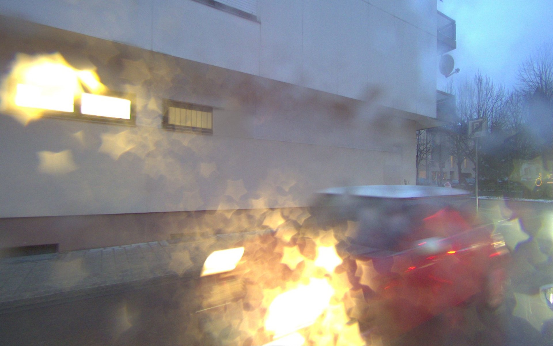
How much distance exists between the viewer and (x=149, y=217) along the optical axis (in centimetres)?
638

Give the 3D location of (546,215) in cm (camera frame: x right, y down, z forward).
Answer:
(1045, 150, 1107)

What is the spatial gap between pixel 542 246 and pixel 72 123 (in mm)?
10393

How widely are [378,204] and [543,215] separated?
1201 centimetres

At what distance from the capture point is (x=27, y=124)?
17.4 ft

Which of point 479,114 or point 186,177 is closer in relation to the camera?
point 186,177

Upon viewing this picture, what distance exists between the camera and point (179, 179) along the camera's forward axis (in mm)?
6711

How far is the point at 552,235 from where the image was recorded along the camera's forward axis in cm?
751

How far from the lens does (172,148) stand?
6636 mm

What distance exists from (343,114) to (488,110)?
25.0 feet

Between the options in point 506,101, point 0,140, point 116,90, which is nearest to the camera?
point 0,140

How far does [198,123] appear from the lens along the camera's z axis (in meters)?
7.11

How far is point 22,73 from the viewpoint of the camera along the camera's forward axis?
5.26m

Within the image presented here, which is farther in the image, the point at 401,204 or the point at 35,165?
the point at 35,165

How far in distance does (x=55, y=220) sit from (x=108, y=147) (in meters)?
1.68

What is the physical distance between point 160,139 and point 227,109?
189 cm

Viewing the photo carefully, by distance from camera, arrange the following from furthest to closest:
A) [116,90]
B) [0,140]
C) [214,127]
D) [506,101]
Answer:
1. [506,101]
2. [214,127]
3. [116,90]
4. [0,140]

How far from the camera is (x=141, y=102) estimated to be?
6332mm

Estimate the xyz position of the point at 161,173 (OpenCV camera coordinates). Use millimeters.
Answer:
(-2692, -40, 6498)

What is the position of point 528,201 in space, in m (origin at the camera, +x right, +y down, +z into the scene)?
(14.59, 1.48, 16.58)

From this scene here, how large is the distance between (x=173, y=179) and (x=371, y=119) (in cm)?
719

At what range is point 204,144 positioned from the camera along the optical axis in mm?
7064

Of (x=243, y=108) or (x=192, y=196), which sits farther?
(x=243, y=108)
